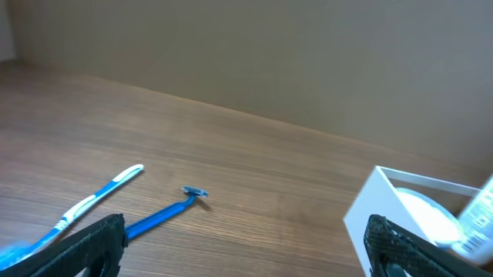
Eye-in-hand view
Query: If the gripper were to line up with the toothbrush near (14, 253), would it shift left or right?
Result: Left.
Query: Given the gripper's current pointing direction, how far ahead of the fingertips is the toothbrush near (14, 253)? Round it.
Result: About 0.08 meters.
